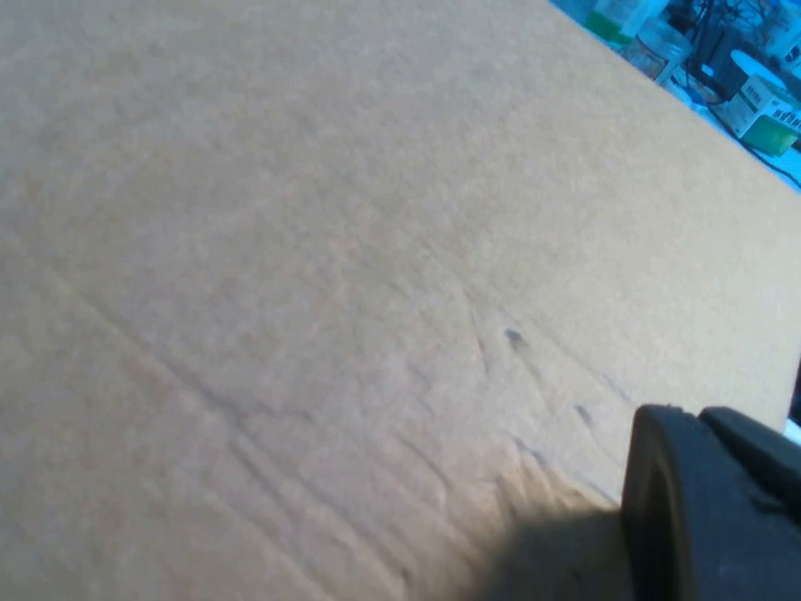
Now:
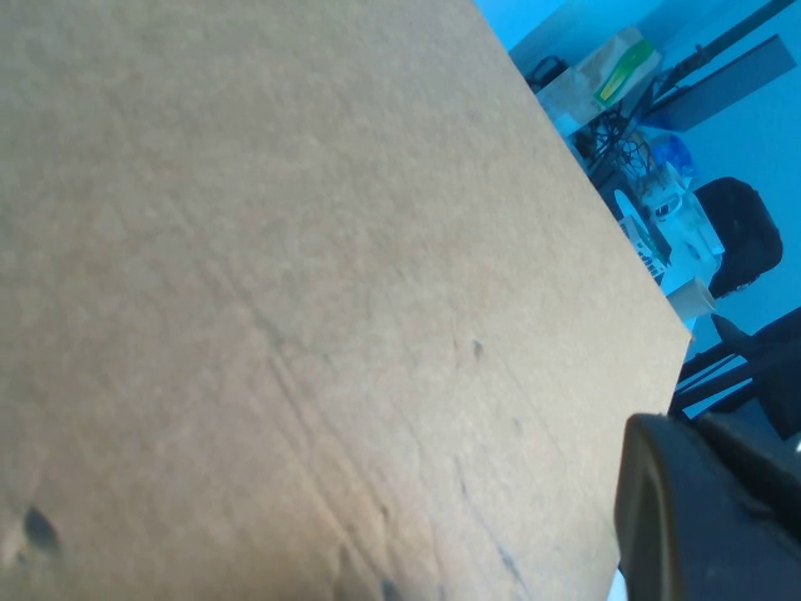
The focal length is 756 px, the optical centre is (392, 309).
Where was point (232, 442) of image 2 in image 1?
[187, 555]
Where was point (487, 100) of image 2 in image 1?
[496, 47]
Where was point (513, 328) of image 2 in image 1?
[563, 298]
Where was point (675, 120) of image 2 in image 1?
out of view
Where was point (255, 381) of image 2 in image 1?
[213, 473]
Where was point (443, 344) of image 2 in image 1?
[465, 349]
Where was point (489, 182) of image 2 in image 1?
[510, 138]
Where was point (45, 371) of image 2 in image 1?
out of view
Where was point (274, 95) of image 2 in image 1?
[211, 144]
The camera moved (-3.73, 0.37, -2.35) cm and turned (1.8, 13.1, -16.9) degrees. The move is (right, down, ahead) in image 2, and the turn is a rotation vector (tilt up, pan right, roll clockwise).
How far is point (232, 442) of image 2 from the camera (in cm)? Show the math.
Same point in image 1: (187, 555)
Lens distortion: small
Without the rotation = (187, 555) rotated by (-1.8, -13.1, 16.9) degrees = (-93, 503)
Shift in x = -93 − 232 = -325 px
Pixels from centre = -93 − 392 = -485 px
Depth = (focal length × move right − pixels from centre × move ahead) ÷ shift = (756 × (-3.73) − (-485) × (-2.35)) ÷ (-325) = (-2819.88 − 1139.75) ÷ (-325) = -3959.63 ÷ (-325) = 12.2 cm
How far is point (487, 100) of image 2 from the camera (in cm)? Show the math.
Same point in image 1: (496, 47)
Lens distortion: small
Without the rotation = (496, 47) rotated by (-1.8, -13.1, 16.9) degrees = (391, 92)
Shift in x = 391 − 487 = -96 px
Pixels from centre = 391 − 392 = -1 px
Depth = (focal length × move right − pixels from centre × move ahead) ÷ shift = (756 × (-3.73) − (-1) × (-2.35)) ÷ (-96) = (-2819.88 − 2.35) ÷ (-96) = -2822.23 ÷ (-96) = 29.4 cm
